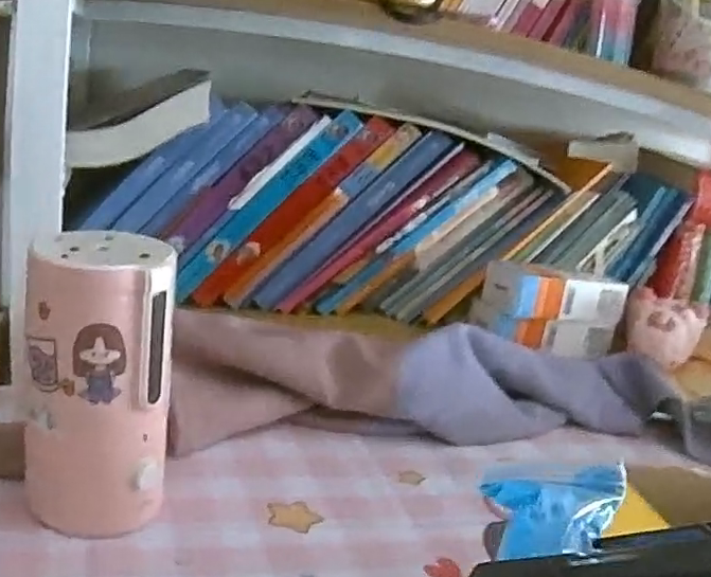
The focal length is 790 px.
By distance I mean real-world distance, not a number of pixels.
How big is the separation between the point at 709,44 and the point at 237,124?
45.2 cm

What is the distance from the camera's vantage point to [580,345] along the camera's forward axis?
0.775 metres

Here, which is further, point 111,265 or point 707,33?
point 707,33

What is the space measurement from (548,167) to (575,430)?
0.967 ft

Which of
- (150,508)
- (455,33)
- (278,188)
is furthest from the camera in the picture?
(278,188)

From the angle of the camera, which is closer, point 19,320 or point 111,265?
point 111,265

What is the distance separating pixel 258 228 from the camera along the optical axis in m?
0.713

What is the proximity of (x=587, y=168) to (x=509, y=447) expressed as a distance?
32.2cm

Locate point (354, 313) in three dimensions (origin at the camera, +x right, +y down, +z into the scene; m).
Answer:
(-0.001, 0.025, 0.776)

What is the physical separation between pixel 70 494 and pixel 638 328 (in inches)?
22.51

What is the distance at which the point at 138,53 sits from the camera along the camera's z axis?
2.703 feet

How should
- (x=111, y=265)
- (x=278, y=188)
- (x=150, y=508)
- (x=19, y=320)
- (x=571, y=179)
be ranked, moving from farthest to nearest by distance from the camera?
(x=571, y=179), (x=278, y=188), (x=19, y=320), (x=150, y=508), (x=111, y=265)

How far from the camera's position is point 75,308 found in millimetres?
388

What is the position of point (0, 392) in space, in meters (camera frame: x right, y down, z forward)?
(-0.276, 0.074, 0.570)

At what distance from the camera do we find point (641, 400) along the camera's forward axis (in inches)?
28.88

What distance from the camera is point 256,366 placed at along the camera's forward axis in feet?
1.936

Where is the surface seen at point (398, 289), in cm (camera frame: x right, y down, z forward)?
(4.2, 0.0, 77.8)

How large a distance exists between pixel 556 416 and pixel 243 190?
13.63 inches

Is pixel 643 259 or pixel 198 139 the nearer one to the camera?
pixel 198 139

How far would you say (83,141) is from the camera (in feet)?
1.979

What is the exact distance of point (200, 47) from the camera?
2.745 feet

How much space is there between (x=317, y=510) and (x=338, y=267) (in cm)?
29.7

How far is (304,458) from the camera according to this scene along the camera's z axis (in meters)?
0.565
